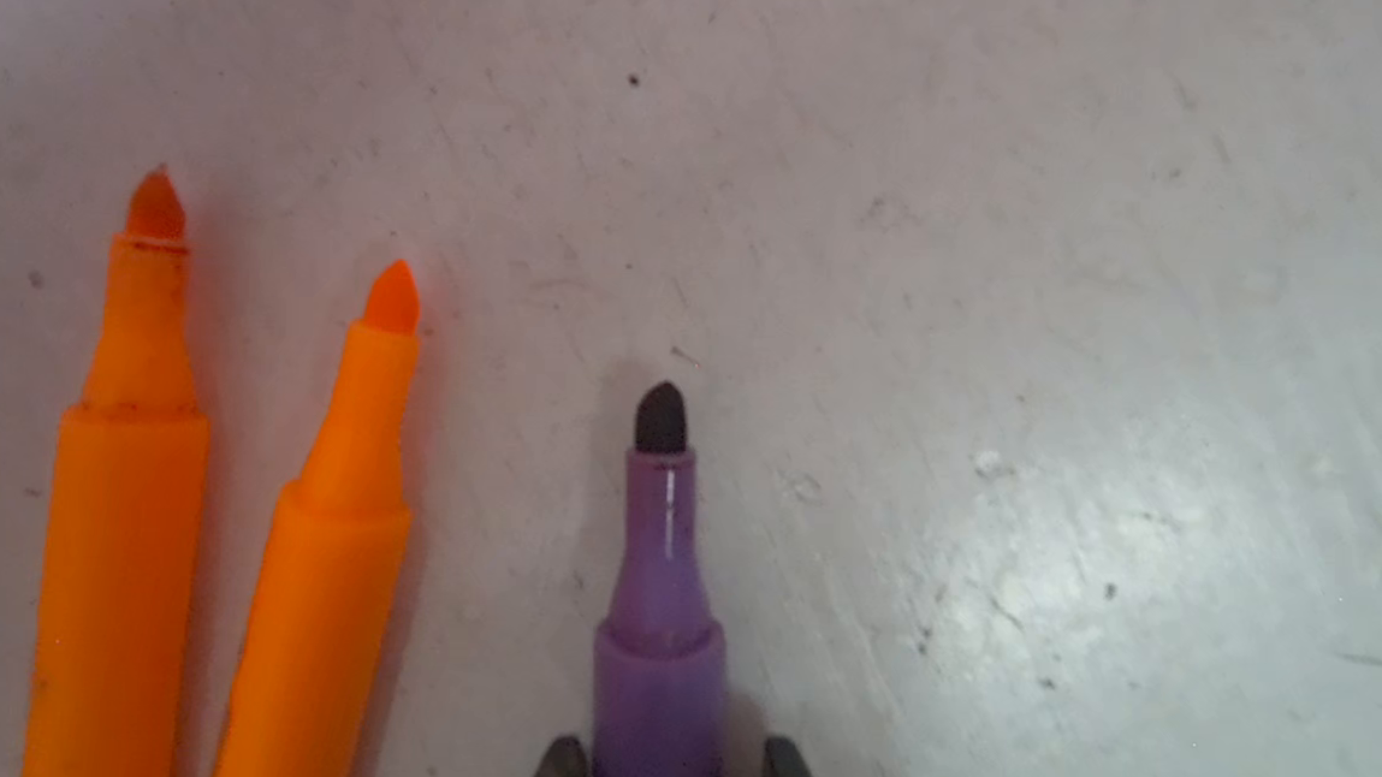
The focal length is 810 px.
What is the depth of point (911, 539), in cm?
9.6
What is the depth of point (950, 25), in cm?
9.3
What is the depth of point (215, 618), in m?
0.10
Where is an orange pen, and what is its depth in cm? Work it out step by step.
Pixel: (343, 517)
Opposite edges: (240, 656), (370, 688)
Size in the image = sqrt((370 - 240)^2 + (688 - 656)^2) = 134 px
Real size: about 1.4 cm
Distance from the camera = focal length * real size / size in the image = 810 * 1.4 / 134 = 8.5 cm
